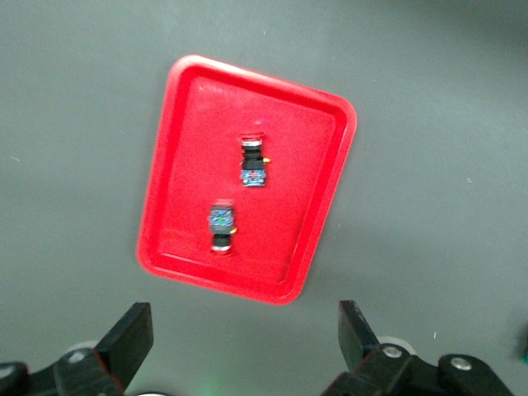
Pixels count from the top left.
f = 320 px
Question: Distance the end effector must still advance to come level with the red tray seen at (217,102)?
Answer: Close to 32 centimeters.

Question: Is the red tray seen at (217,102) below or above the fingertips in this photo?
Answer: In the photo, the red tray seen at (217,102) is above the fingertips.

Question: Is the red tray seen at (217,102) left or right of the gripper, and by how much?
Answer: 6 centimeters to the left, more or less.

